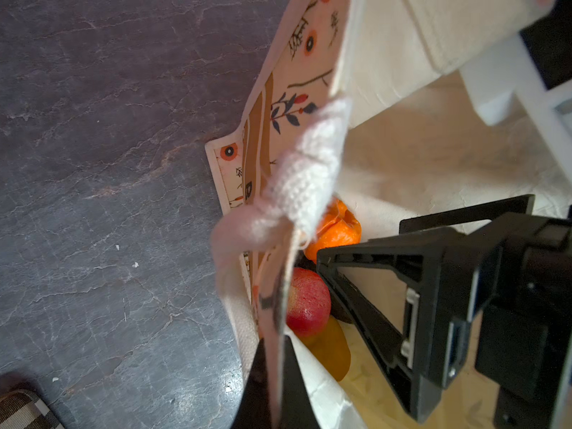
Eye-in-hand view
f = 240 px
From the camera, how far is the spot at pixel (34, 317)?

253 millimeters

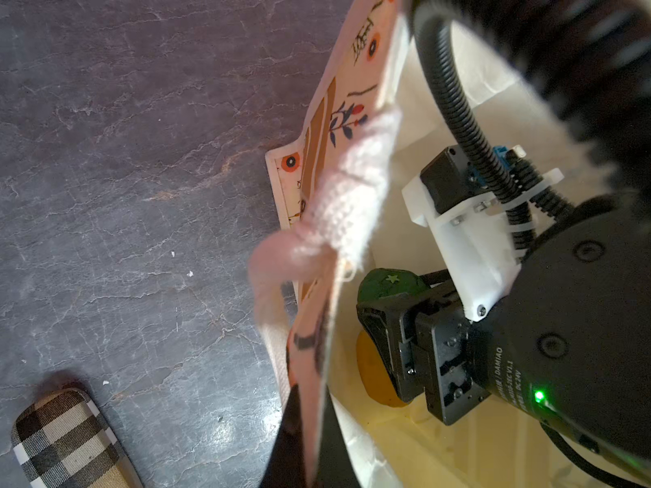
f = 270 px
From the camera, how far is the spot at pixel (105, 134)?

299 millimeters

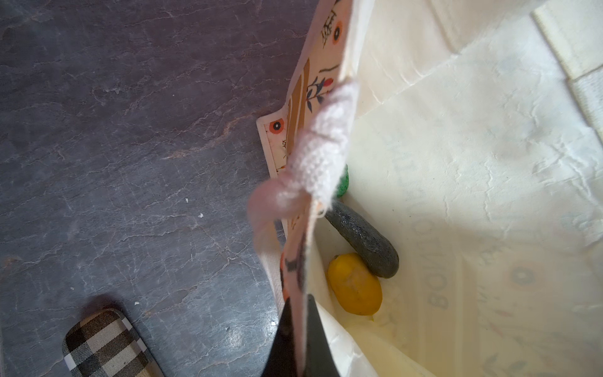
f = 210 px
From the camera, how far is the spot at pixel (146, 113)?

314 millimeters

